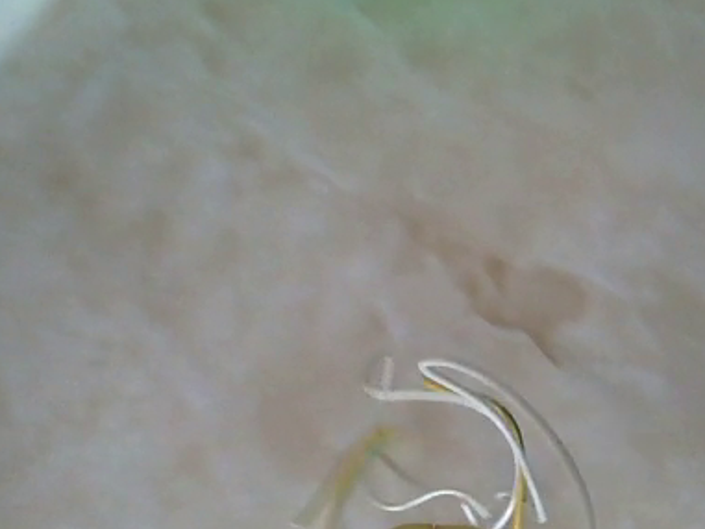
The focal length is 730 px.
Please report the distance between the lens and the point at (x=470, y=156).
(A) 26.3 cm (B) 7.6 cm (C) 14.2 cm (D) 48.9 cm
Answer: A
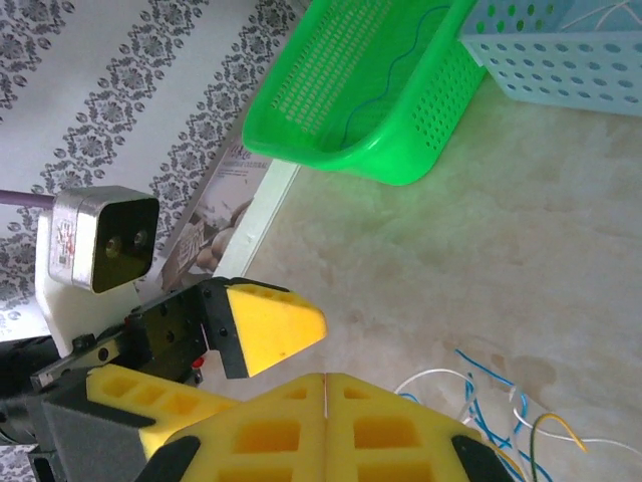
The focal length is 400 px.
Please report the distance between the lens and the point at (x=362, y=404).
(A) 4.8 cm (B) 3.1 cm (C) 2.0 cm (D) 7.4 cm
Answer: D
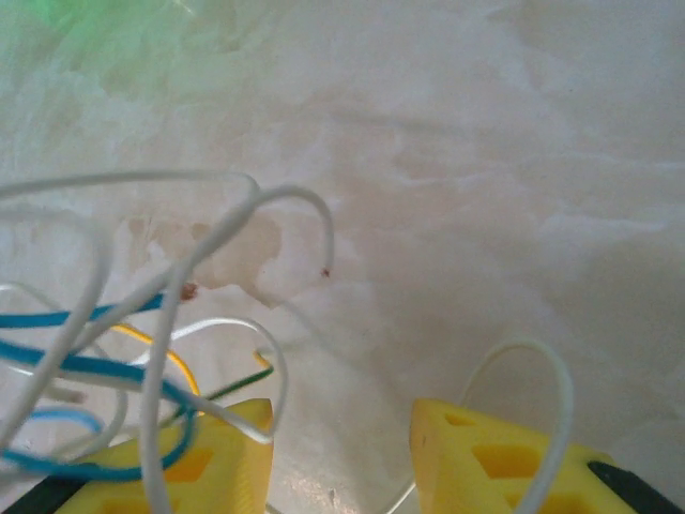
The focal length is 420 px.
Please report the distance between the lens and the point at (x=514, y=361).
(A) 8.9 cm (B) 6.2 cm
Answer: A
